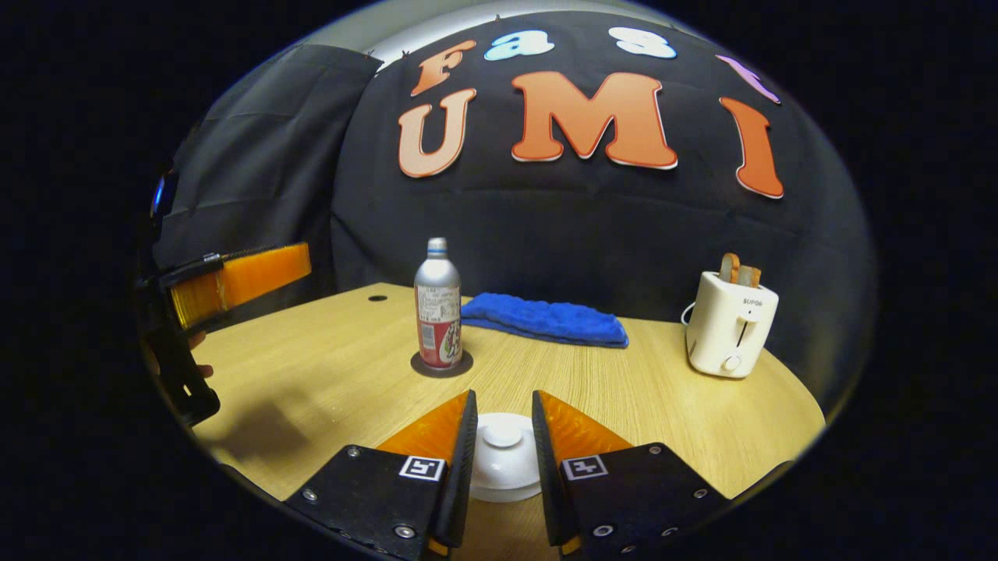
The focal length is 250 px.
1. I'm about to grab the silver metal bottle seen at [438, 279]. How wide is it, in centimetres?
It's about 6 cm across.
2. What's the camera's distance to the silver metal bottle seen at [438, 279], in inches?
I'd estimate 11 in.
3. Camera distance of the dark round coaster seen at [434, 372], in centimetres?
Close to 33 cm.
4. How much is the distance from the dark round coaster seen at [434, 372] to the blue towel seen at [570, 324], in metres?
I'd say 0.27 m.
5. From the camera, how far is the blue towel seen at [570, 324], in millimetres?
462 mm.
